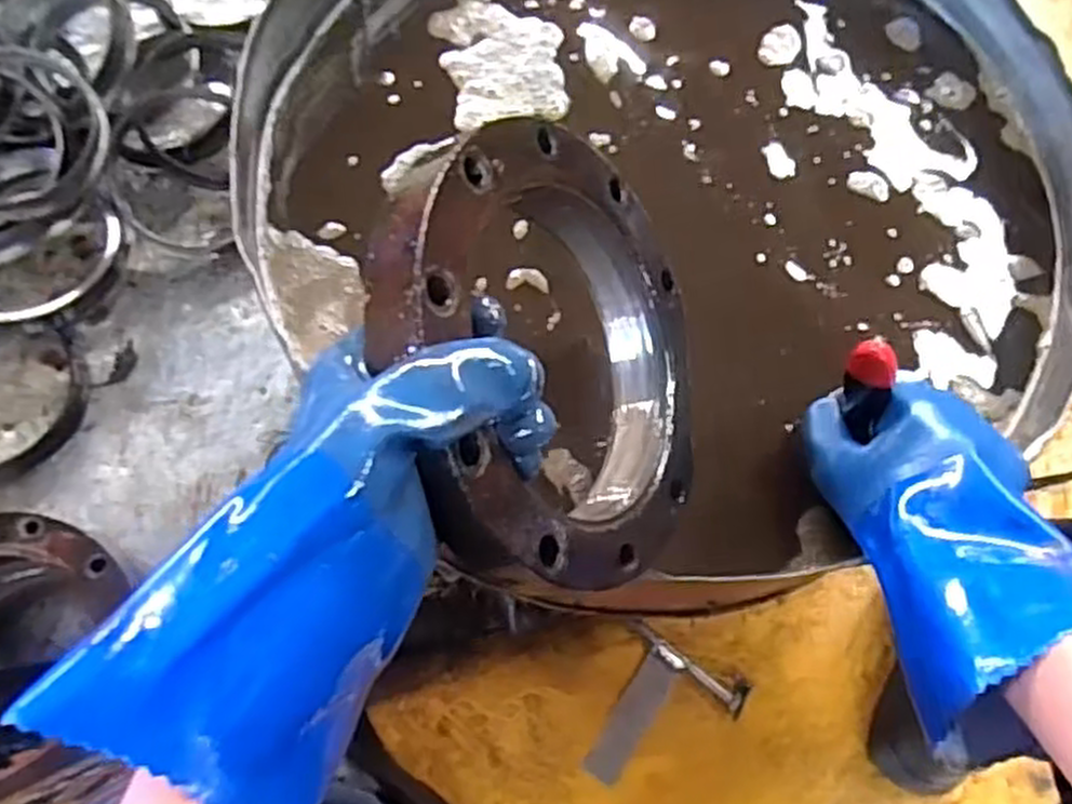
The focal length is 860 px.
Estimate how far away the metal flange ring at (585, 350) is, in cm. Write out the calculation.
Edges: (443, 149), (626, 581)
Real size ≈ 22.9 cm
Size in the image = √((626 − 443)² + (581 − 149)²) = 469 px
Distance = focal length × real size ÷ size in the image = 860 × 22.9 ÷ 469 = 42.0 cm
